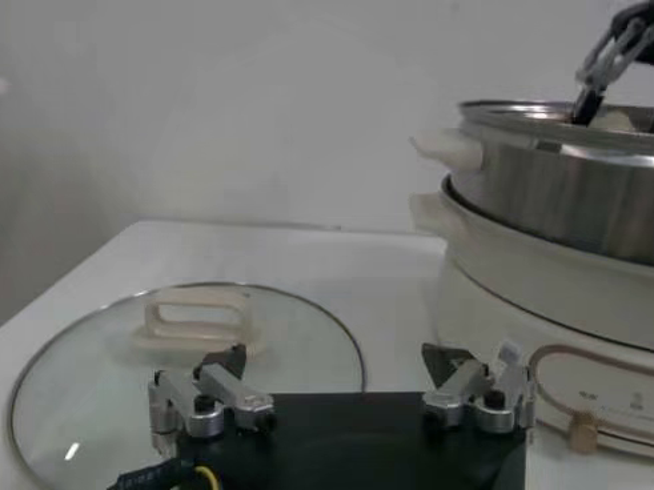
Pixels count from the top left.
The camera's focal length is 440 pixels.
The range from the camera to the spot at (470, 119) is 34.1 cm.
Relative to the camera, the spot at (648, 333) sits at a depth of 27.5 cm.
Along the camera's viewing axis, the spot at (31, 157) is 68.0 cm out.
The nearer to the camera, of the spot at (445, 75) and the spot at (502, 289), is the spot at (502, 289).
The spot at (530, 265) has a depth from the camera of 30.3 cm.
